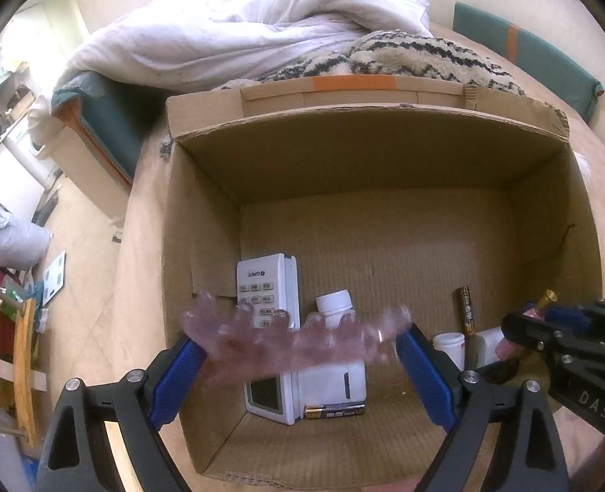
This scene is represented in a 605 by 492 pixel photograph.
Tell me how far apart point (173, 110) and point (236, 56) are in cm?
33.7

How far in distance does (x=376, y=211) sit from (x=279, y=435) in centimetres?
18.7

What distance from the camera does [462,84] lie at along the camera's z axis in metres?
0.227

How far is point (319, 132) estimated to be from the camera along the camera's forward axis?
0.126m

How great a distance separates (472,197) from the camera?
0.647ft

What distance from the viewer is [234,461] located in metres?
0.097

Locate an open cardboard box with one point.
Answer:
(371, 136)

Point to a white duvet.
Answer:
[241,38]

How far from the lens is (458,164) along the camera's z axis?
0.157 meters

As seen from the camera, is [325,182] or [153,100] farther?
[153,100]

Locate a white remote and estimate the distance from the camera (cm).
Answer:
(267, 298), 16.7 cm

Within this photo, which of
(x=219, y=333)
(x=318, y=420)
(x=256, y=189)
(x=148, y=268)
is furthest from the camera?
(x=148, y=268)

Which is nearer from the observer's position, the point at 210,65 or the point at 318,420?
the point at 318,420

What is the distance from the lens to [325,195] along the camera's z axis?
21.0 centimetres

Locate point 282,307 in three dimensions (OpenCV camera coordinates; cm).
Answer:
(-1.3, 4.0, 16.1)

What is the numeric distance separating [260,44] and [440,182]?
1.286 ft

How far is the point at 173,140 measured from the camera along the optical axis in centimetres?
11.7

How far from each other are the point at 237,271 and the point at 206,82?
0.376m

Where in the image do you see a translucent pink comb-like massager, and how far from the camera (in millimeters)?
(294, 337), 101 millimeters

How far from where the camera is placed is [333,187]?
19.6cm

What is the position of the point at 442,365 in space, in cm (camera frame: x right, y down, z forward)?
(5.1, 4.3, 7.3)
